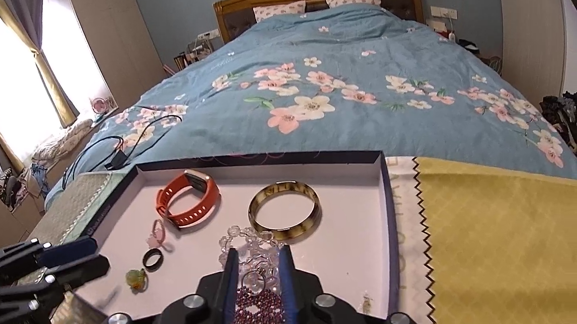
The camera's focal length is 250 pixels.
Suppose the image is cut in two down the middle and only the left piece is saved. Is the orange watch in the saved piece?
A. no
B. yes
B
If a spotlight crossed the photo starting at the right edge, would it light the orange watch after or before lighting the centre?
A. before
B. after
B
